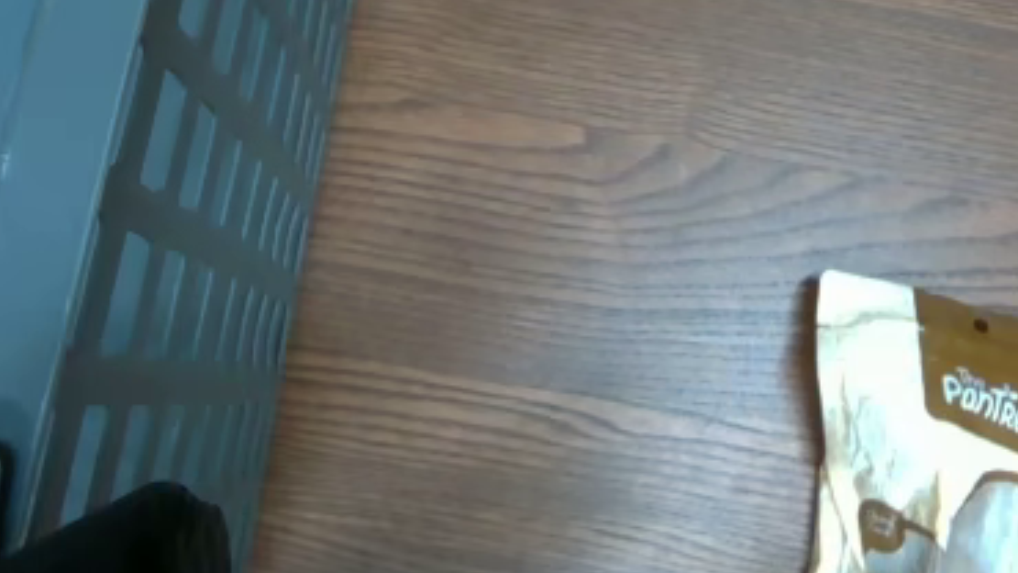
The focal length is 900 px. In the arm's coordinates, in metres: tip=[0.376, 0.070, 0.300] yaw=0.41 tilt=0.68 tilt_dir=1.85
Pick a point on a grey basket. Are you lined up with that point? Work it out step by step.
Grey basket: pixel (48, 53)
Where the gripper would land if lowered vertically: (568, 449)
Gap right in the image ~ -0.099 m
Gap up in the image ~ 0.074 m
Image right, in the arm's axes = (cos(yaw), sin(yaw)) = (cos(0.41), sin(0.41)) = (0.917, 0.399)
Image up, in the arm's axes = (-sin(yaw), cos(yaw)) = (-0.399, 0.917)
Move = gap right * image right + gap up * image up = -0.099 * (0.917, 0.399) + 0.074 * (-0.399, 0.917) = (-0.120, 0.028) m
New position = tip + move = (0.376, 0.070) + (-0.120, 0.028) = (0.256, 0.098) m
Distance to move = sqrt((-0.120)**2 + 0.028**2) = 0.123 m
Lined up (within 0.02 m)? 0.123 >= 0.02, so no
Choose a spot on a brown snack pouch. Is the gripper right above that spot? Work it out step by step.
Brown snack pouch: pixel (972, 398)
Where the gripper would land if lowered vertically: (568, 449)
Gap right in the image ~ 0.167 m
Gap up in the image ~ 0.022 m
Image right, in the arm's axes = (cos(yaw), sin(yaw)) = (cos(0.41), sin(0.41)) = (0.917, 0.399)
Image up, in the arm's axes = (-sin(yaw), cos(yaw)) = (-0.399, 0.917)
Move = gap right * image right + gap up * image up = 0.167 * (0.917, 0.399) + 0.022 * (-0.399, 0.917) = (0.144, 0.087) m
New position = tip + move = (0.376, 0.070) + (0.144, 0.087) = (0.520, 0.157) m
Distance to move = sqrt(0.144**2 + 0.087**2) = 0.168 m
Lined up (within 0.02 m)? 0.168 >= 0.02, so no
